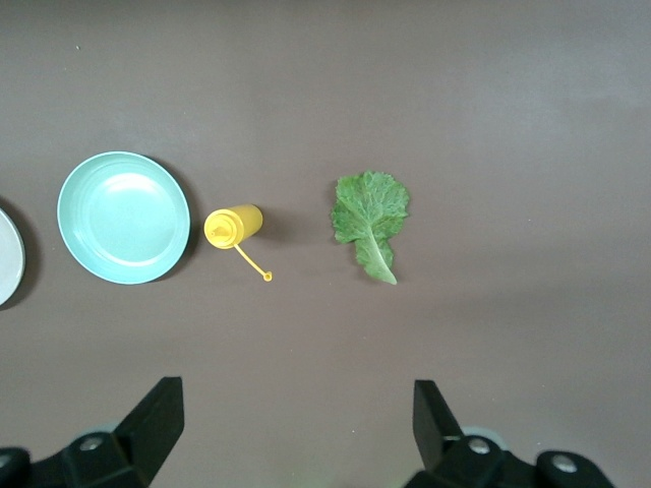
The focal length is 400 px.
Query: Reading the scene right to left like a line of text, which comes first, the yellow squeeze bottle located at [229, 226] or the leaf?
Result: the leaf
Query: Suppose someone exchanges the positions of the leaf and the yellow squeeze bottle located at [229, 226]; where would the yellow squeeze bottle located at [229, 226] sit relative to the leaf in the photo, right or left?
Result: right
